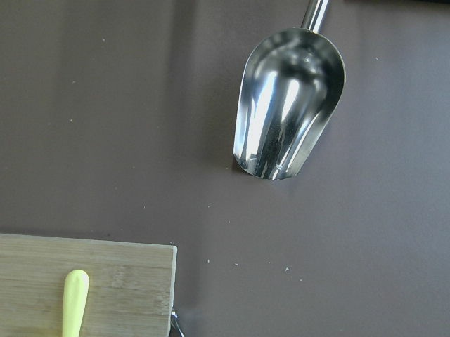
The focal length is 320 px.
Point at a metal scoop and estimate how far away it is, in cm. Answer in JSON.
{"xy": [294, 71], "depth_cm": 32.9}
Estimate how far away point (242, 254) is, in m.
0.335
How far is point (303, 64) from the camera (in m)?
0.325
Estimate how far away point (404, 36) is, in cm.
35.7
